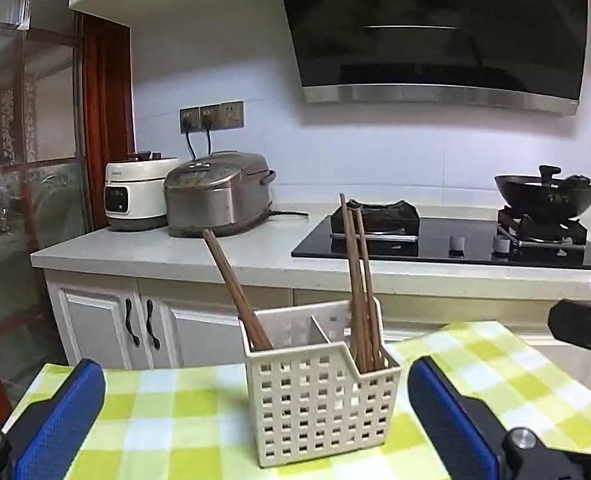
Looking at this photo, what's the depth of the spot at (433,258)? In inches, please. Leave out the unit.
26.9
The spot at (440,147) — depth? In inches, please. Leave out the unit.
43.7
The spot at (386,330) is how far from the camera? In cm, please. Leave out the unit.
68.5
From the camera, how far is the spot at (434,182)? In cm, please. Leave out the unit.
114.2
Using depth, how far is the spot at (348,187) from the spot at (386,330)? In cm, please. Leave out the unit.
64.0
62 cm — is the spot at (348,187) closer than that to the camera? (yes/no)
No.
